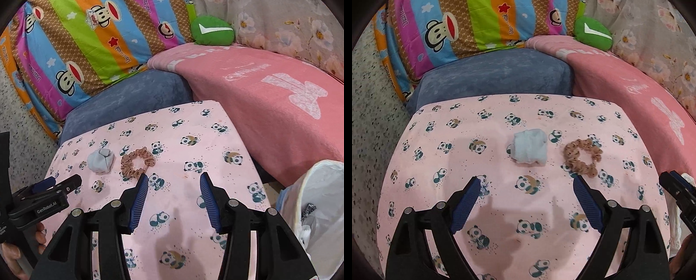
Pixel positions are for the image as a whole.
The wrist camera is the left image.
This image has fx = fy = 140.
Input: Please tell me the depth of the spot at pixel (224, 210) as seen from the camera.
A) 12 centimetres B) 4 centimetres C) 2 centimetres D) 7 centimetres
Output: D
Input: How far away from the viewer does the pink blanket seen at (273, 105) sit?
A) 26 centimetres B) 12 centimetres
Output: A
Input: Compute the norm of the vector from the pink blanket seen at (273, 105) to the spot at pixel (253, 72).
A) 5 centimetres B) 37 centimetres C) 19 centimetres D) 10 centimetres
Output: C
Input: what is distance between the spot at pixel (174, 262) and the spot at pixel (176, 242)
A) 7 centimetres B) 3 centimetres
Output: B
Input: Along the viewing direction, how far away is the spot at pixel (176, 242)?
A) 16 centimetres B) 23 centimetres C) 33 centimetres
Output: A
Input: Order the spot at pixel (174, 262) and the spot at pixel (222, 156) by distance to the camera: which is closest?
A) the spot at pixel (174, 262) B) the spot at pixel (222, 156)
Output: A
